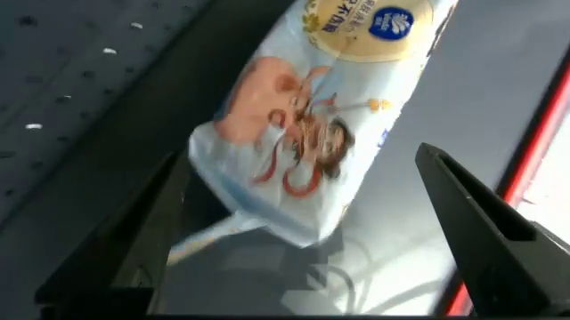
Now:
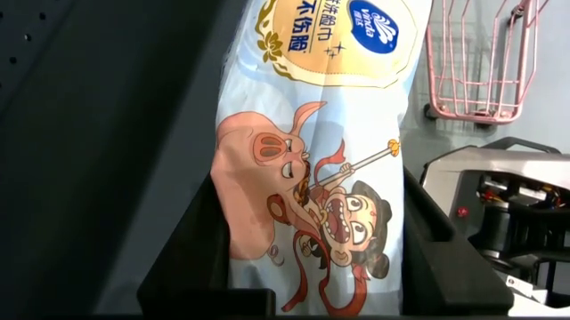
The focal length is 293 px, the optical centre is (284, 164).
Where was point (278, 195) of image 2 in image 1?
moved
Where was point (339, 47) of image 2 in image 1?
moved
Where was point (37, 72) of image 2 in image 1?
[162, 62]
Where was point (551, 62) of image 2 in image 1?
out of view
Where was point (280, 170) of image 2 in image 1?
moved
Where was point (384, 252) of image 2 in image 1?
moved
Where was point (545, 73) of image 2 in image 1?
out of view
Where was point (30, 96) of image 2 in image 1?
[149, 86]
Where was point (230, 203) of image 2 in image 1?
moved
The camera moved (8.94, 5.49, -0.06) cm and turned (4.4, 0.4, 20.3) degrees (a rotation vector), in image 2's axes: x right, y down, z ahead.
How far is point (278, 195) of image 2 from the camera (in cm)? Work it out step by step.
Same point in image 1: it moved, so can't triangulate
Depth by eye ≈ 9.2 cm
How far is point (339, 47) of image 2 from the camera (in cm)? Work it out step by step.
Same point in image 1: it moved, so can't triangulate
Depth by eye ≈ 10.0 cm
